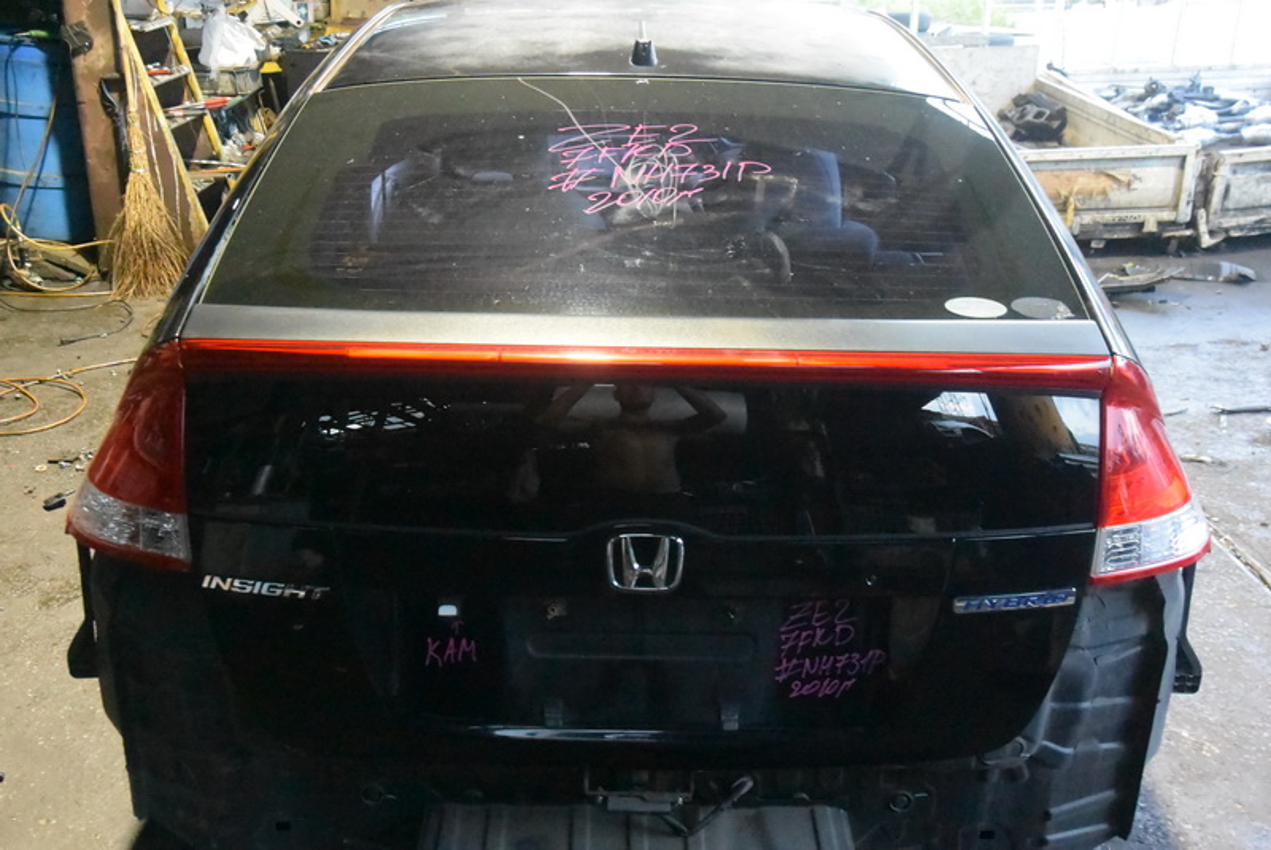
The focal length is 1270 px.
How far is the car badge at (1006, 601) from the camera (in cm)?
153.0
